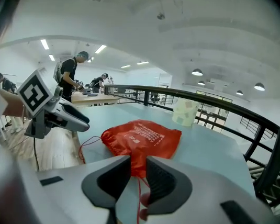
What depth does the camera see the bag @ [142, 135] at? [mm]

315

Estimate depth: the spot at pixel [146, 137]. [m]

0.304

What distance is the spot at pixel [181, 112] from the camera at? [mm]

528

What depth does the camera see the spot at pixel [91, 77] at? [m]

4.863

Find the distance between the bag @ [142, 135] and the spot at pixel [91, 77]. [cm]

626.4

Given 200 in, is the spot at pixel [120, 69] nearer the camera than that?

No

